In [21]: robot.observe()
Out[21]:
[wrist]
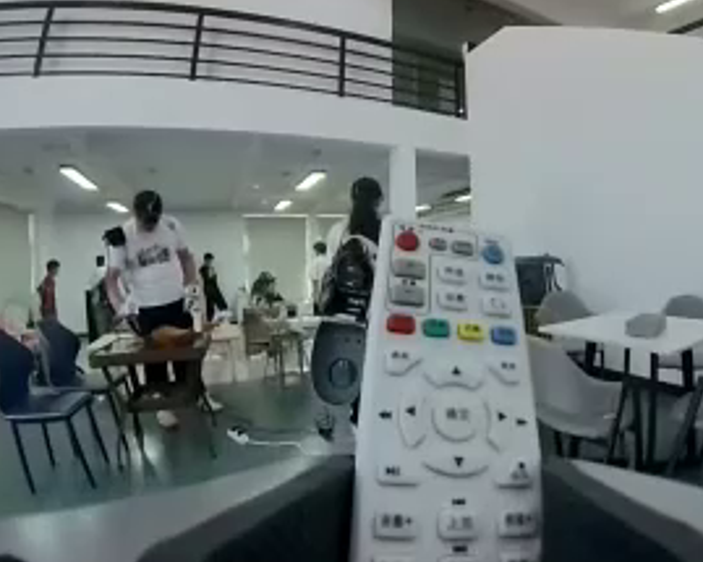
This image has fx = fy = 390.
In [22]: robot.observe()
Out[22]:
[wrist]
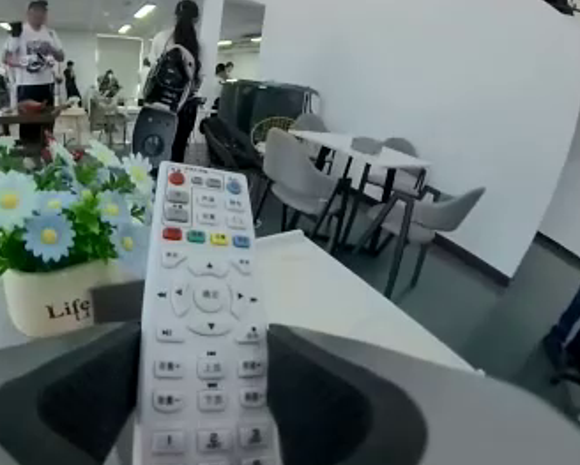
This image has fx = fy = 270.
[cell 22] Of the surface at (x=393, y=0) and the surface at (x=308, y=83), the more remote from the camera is the surface at (x=308, y=83).
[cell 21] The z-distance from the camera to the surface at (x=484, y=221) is 4.4 m.
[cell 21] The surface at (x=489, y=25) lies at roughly 6.2 m from the camera.
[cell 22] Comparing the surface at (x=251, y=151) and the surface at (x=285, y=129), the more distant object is the surface at (x=285, y=129).
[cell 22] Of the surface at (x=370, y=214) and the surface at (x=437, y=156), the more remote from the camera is the surface at (x=437, y=156).
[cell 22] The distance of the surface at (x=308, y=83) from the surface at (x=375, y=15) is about 1.2 m.
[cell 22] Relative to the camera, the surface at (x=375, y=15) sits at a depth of 2.5 m.
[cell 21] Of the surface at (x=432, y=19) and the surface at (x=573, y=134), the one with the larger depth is the surface at (x=432, y=19).
